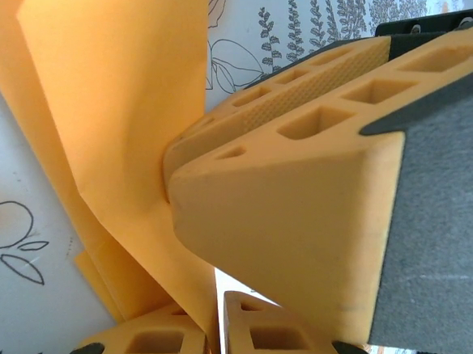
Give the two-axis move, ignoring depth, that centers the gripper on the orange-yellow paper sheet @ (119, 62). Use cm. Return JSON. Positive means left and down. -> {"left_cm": 2.0, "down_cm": -6.7}
